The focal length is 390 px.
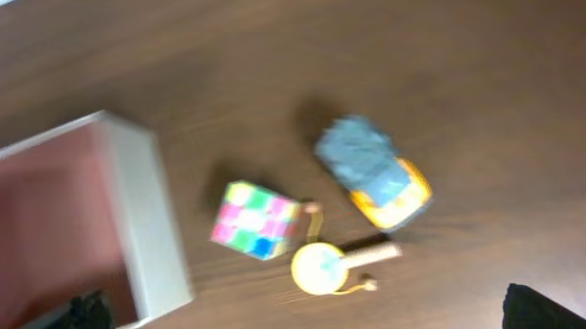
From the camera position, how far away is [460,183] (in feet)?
1.212

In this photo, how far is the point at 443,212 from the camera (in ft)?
1.211

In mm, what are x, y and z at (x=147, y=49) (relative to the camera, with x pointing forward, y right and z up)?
(454, -170, 135)

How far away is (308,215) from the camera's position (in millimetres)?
393

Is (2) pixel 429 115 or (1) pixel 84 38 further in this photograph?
(1) pixel 84 38

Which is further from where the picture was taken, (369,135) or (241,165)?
(241,165)

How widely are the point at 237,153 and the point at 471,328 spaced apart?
11.25 inches

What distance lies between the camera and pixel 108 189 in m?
0.438

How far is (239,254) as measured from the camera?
0.402 metres

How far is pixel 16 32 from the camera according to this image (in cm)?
49.4

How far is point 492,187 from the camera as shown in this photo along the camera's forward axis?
1.192 ft

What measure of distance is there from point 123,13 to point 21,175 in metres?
0.221

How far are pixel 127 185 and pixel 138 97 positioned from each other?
0.444 feet

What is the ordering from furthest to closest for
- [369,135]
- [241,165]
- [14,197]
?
[14,197]
[241,165]
[369,135]

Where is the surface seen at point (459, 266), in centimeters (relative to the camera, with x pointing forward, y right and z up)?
(36.0, 15.7, -9.7)

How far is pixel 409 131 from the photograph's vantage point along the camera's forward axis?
1.263 ft

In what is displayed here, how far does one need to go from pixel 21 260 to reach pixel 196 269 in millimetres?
210

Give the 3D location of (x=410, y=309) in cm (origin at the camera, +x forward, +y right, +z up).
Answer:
(36.4, 11.2, -13.8)

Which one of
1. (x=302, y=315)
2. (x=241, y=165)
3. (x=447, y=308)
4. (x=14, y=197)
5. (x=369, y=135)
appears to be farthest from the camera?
(x=14, y=197)

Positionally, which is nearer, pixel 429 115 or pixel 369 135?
pixel 369 135

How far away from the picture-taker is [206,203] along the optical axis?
41.6 cm

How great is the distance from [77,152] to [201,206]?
0.150 metres

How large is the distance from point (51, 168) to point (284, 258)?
0.286 meters
